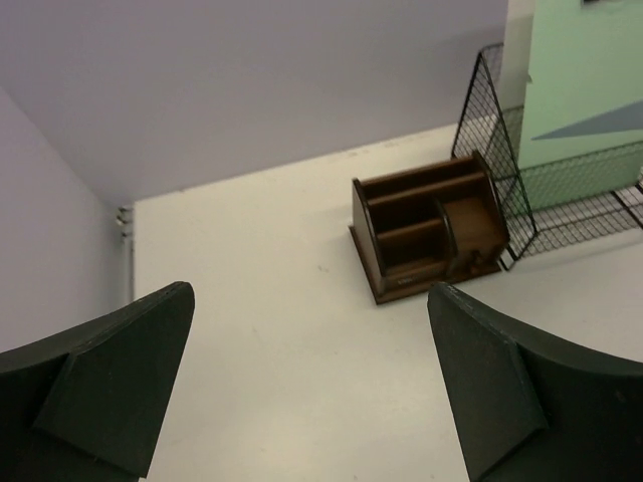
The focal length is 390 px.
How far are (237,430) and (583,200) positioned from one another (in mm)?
647

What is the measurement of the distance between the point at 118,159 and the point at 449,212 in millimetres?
534

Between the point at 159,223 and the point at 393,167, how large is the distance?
1.424 feet

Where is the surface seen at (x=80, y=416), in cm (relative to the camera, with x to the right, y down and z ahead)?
(-5.2, 3.6, 8.2)

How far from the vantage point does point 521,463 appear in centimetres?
8.2

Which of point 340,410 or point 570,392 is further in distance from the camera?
point 340,410

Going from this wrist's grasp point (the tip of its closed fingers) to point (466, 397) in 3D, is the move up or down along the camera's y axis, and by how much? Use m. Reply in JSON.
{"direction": "down", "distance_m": 0.026}

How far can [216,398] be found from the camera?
0.53 metres

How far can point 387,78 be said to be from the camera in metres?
0.66

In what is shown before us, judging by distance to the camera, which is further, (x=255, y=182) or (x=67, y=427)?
(x=255, y=182)

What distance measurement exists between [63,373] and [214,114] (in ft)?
2.00

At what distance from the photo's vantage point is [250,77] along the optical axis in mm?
591

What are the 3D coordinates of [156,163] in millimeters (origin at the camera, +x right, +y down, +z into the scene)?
(-288, -143, 670)

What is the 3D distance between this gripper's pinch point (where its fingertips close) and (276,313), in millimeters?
453

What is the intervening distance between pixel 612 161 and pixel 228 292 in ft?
2.01

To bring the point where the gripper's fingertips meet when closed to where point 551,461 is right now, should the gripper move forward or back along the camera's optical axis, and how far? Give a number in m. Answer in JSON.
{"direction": "back", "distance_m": 0.077}

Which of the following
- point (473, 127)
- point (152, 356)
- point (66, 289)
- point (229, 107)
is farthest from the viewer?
point (473, 127)

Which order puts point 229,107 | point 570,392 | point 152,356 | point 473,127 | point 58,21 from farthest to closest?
point 473,127
point 229,107
point 58,21
point 152,356
point 570,392

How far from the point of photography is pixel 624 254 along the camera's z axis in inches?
23.64

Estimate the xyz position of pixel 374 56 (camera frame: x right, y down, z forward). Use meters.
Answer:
(0.079, -0.300, 0.617)

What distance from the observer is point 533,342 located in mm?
84

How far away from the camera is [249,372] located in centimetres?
54.6

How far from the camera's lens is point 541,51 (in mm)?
471

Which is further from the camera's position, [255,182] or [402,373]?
[255,182]

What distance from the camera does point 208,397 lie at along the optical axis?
532mm

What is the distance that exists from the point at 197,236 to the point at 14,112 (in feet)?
0.97

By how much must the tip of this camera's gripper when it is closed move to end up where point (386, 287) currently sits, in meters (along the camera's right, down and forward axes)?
(0.094, 0.042, 0.409)
